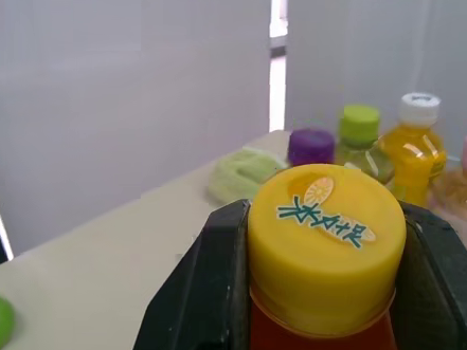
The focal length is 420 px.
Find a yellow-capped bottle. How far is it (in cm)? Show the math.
Position in the image: (411, 145)
Edge pixels: (387, 153), (442, 147)
Span in pixels = √((442 − 387)² + (153 − 147)²) = 55 px
Real span ≈ 4.6 cm
Depth = focal length × real span / span in pixels = 420 × 4.6 / 55 = 35.1 cm
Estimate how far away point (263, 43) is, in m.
1.13
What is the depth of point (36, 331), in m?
0.49
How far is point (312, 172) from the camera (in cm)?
9.5
